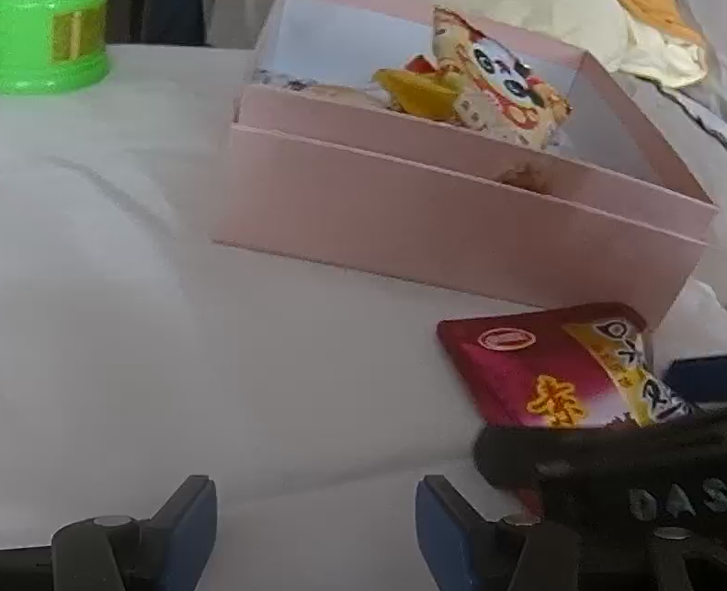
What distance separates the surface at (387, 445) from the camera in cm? 20.5 cm, roughly.
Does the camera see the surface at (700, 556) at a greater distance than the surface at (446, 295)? No.
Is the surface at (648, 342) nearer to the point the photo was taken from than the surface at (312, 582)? No.
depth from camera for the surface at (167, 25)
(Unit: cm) Maybe 150.3 cm.
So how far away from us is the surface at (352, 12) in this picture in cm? I'd estimate 39.1 cm.
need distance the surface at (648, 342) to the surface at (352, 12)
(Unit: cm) Looks like 25.4 cm.
